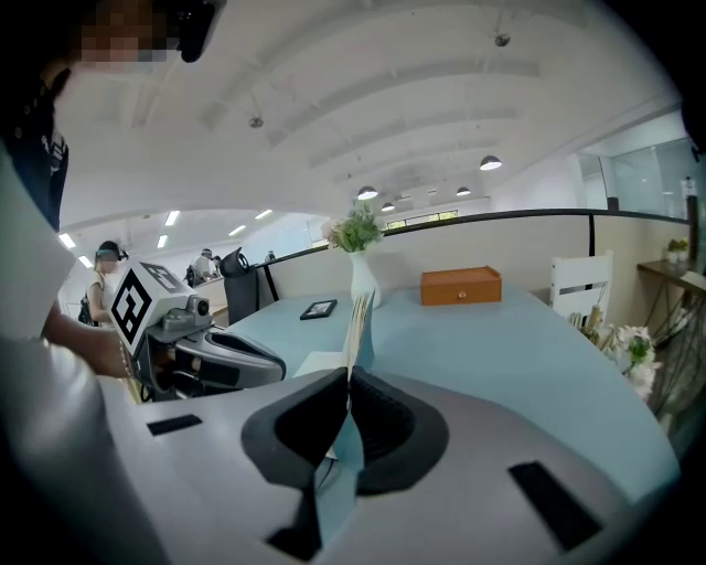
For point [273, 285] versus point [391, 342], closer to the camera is point [391, 342].
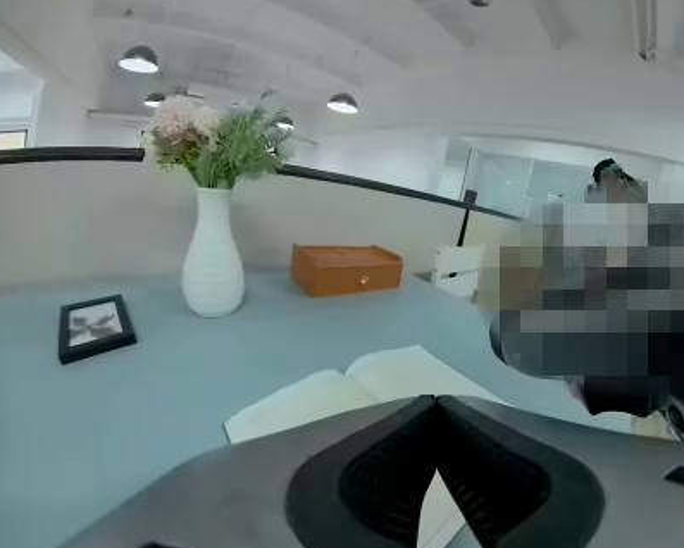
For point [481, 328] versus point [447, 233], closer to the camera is point [481, 328].
